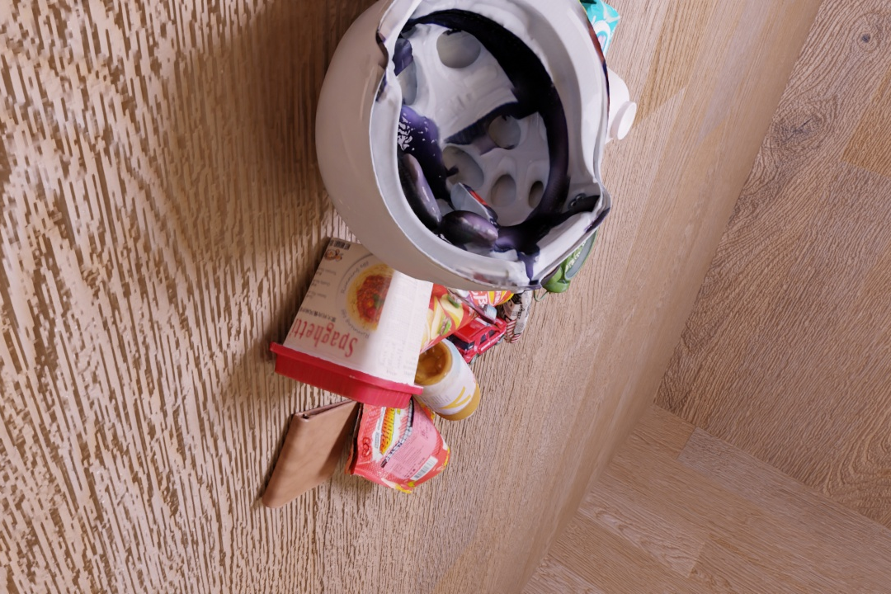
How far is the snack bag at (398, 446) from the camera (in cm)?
89.1
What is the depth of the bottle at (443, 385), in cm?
89.4
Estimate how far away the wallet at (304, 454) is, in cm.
77.9
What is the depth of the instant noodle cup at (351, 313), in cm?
65.3
